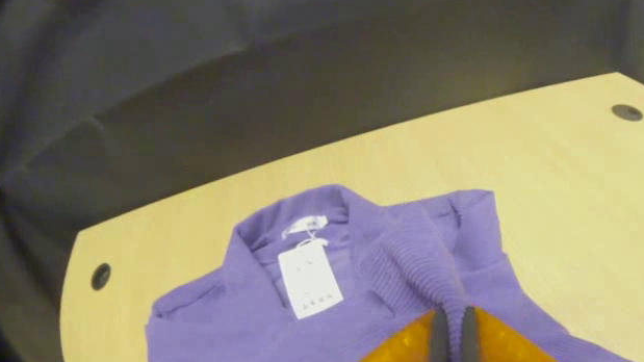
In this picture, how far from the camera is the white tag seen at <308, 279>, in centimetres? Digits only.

28.9

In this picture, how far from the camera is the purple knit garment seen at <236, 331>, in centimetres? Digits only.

25.5

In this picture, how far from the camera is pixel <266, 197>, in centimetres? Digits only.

43.4

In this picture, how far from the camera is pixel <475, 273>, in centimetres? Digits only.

21.8

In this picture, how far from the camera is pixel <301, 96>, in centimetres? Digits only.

46.1

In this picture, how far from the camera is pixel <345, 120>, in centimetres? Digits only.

48.7

